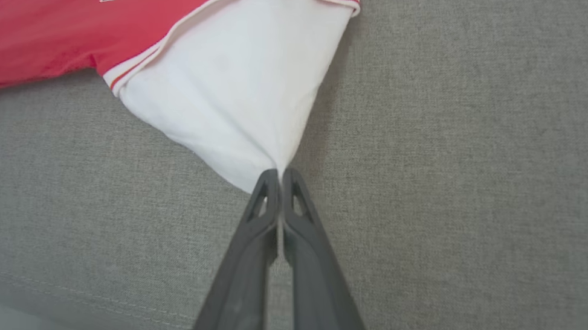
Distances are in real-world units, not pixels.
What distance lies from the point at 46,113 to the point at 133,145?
0.285 feet

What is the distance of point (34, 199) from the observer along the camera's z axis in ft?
0.628

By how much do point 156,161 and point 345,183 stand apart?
0.354ft

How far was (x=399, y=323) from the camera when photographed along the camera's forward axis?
0.133 metres

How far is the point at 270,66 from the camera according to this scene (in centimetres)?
14.0

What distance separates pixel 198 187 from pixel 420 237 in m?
0.113

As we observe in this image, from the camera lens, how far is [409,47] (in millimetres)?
155

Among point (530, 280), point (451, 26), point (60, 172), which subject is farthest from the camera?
point (60, 172)

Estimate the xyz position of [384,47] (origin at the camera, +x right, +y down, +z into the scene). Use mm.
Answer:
(49, -64, 158)

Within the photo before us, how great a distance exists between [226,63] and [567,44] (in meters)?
0.168

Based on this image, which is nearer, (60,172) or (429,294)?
(429,294)

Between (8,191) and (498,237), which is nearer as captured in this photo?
(498,237)

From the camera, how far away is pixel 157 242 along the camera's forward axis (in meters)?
0.165

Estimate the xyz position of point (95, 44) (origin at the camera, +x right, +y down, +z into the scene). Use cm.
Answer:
(-13.5, -8.2, 19.2)

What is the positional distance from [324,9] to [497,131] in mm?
103

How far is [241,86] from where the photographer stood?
141 millimetres

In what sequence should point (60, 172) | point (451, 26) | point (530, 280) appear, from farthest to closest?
1. point (60, 172)
2. point (451, 26)
3. point (530, 280)

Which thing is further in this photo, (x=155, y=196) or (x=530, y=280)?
(x=155, y=196)

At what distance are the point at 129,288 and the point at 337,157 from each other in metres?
0.138

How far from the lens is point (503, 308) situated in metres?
0.125

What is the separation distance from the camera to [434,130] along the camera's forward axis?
0.464 ft

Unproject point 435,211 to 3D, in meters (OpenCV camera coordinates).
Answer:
(0.063, 0.021, 0.135)

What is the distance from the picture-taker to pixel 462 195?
5.26 inches
